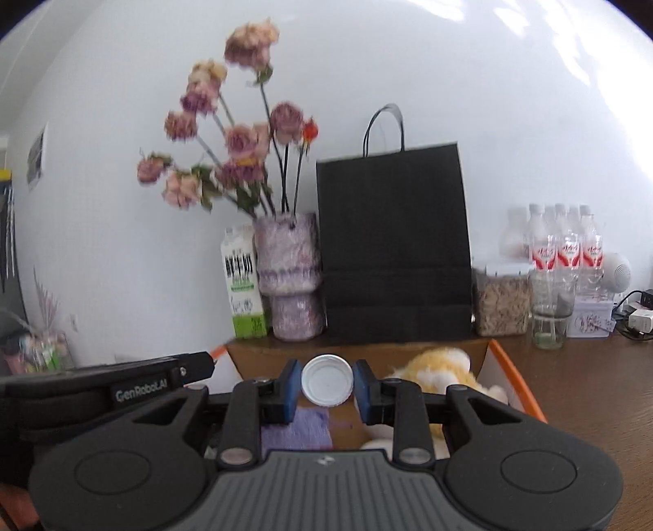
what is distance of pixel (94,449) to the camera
46 mm
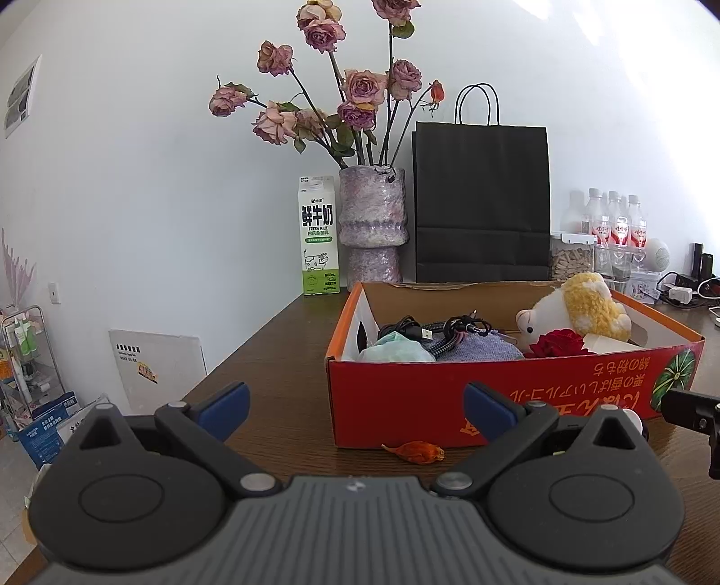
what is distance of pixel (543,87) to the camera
552 mm
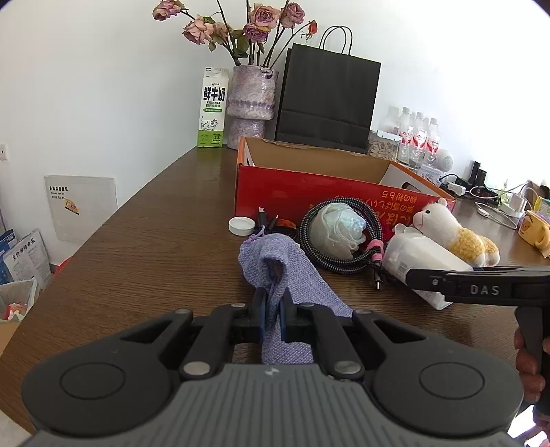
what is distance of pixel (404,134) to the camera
710 mm
